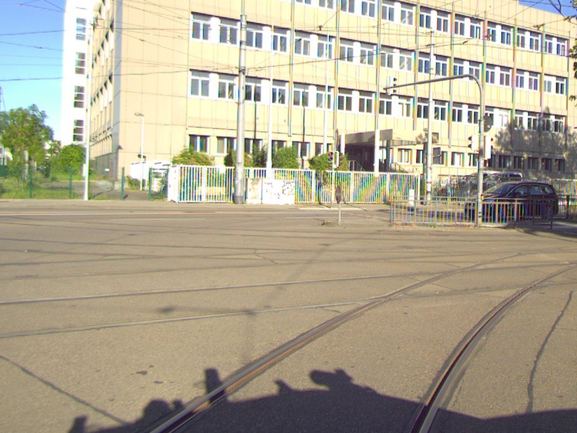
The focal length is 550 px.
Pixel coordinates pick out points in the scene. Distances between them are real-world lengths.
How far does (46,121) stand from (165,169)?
829 centimetres

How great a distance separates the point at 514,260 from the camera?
33.5 feet

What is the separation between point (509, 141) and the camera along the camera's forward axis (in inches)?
2406

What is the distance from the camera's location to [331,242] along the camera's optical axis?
1240 centimetres

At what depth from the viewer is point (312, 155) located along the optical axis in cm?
4766

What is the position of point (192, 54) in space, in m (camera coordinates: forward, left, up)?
(46.43, 7.97, 13.15)

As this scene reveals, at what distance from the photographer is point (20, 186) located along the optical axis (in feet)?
107

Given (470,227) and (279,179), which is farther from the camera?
(279,179)

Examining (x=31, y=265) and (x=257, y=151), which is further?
(x=257, y=151)

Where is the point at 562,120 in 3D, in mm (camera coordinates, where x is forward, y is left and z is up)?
(64734, -34431, 11513)

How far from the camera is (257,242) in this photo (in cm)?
1216

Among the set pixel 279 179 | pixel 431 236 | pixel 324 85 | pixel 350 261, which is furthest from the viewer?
pixel 324 85

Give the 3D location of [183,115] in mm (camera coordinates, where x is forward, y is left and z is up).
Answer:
(46463, 8620, 8170)

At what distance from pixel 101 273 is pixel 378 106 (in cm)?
5418

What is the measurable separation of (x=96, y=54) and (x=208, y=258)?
6147 cm

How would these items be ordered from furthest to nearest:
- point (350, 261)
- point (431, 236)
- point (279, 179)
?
point (279, 179)
point (431, 236)
point (350, 261)

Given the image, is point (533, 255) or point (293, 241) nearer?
point (533, 255)

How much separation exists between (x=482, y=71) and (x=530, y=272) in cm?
5565

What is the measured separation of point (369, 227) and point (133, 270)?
8970mm

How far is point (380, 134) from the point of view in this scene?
145ft

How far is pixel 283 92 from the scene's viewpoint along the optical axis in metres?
50.0

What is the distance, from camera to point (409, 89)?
55.0 meters

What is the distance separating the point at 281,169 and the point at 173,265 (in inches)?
1145
